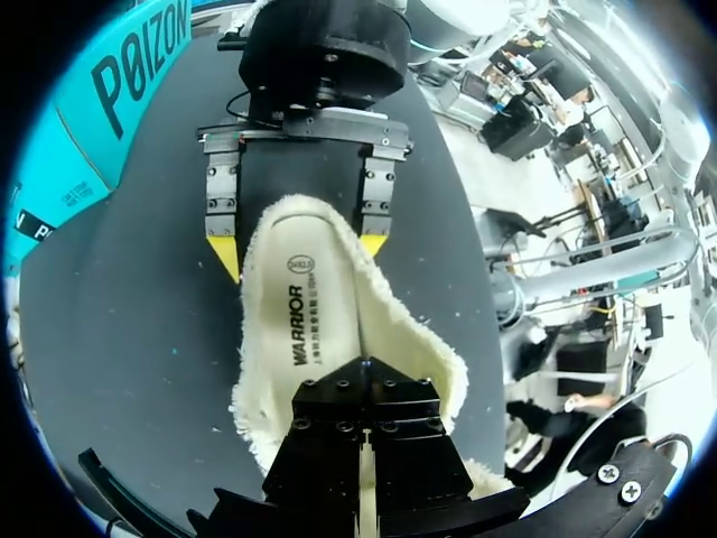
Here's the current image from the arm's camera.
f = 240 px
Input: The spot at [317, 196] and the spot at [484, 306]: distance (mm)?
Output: Approximately 214 mm
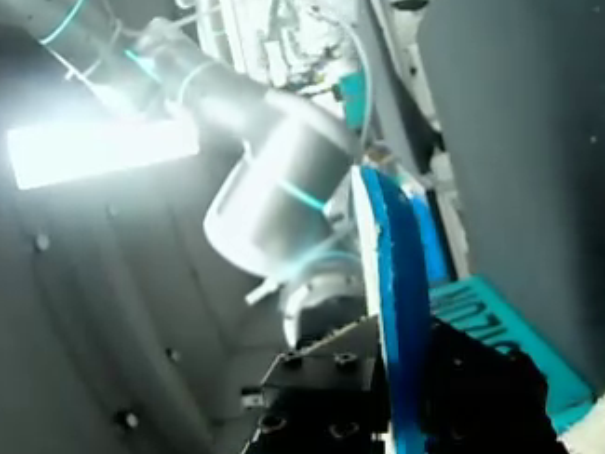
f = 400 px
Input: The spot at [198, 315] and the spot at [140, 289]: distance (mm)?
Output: Approximately 866 mm
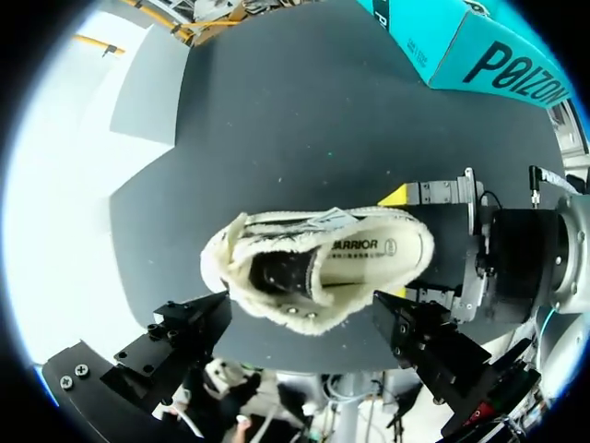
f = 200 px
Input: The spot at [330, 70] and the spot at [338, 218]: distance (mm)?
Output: Approximately 206 mm
